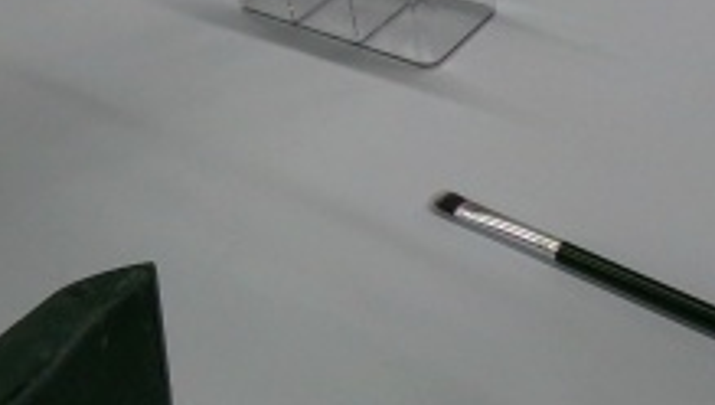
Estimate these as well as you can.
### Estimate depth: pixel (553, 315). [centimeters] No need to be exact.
22 centimeters

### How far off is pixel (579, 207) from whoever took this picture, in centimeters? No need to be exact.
25 centimeters

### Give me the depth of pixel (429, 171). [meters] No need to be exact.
0.28 meters

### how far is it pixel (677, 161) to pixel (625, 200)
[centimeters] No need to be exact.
3 centimeters

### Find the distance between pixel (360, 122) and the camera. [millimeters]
305 millimeters

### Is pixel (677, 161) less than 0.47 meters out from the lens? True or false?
True

